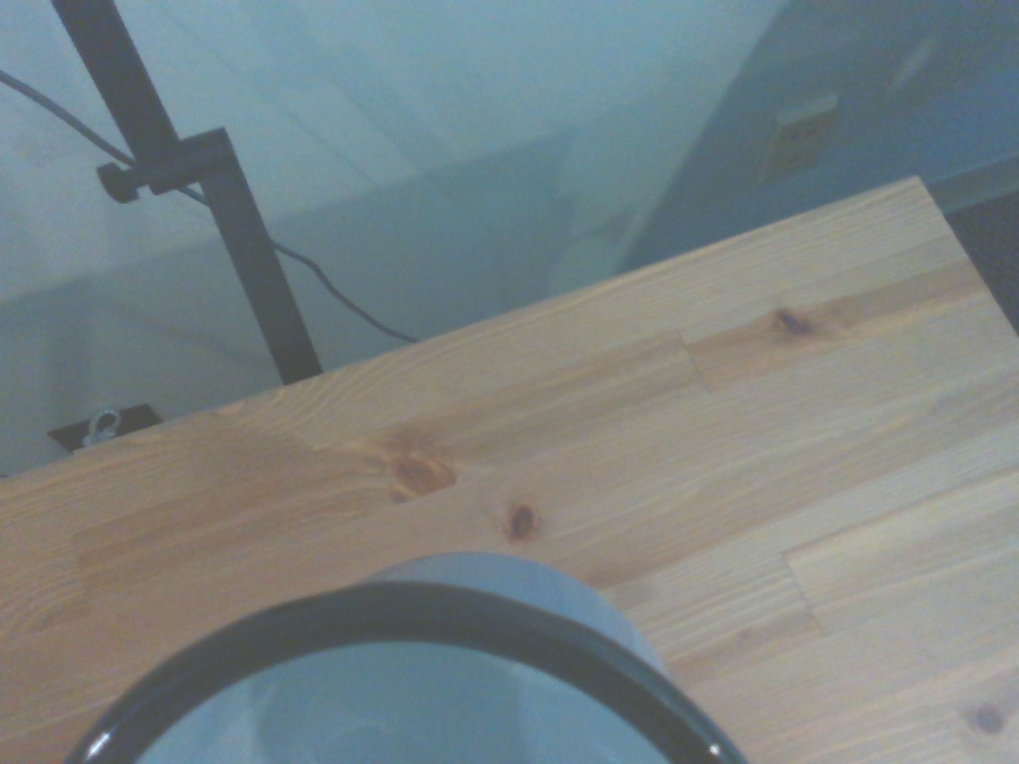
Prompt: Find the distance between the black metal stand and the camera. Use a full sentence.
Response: The black metal stand sits 53.8 cm from the camera.

